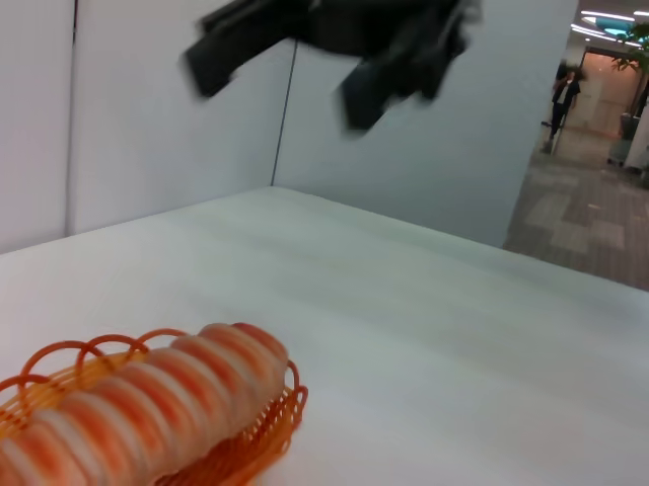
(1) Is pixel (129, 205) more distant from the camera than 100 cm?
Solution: no
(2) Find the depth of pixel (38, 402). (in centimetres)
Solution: 28.6 cm
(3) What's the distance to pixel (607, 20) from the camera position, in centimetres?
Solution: 403.8 cm
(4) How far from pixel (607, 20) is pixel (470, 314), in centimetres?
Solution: 416.0 cm
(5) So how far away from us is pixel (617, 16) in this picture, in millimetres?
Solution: 4021 mm
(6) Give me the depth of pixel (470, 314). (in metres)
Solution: 0.580 m
